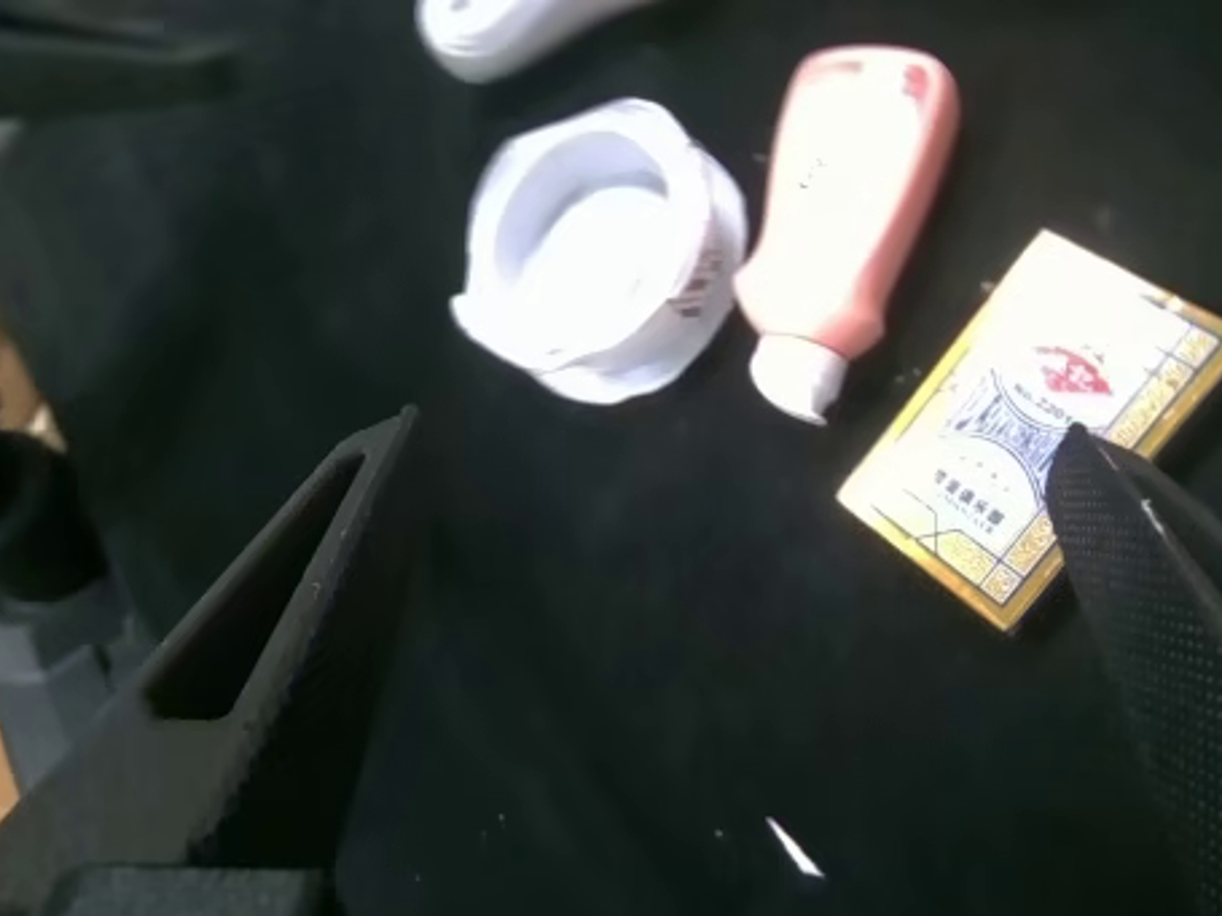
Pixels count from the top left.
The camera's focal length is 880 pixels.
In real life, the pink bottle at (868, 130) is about 10.9 centimeters long.
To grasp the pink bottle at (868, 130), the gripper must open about 4.6 centimeters.
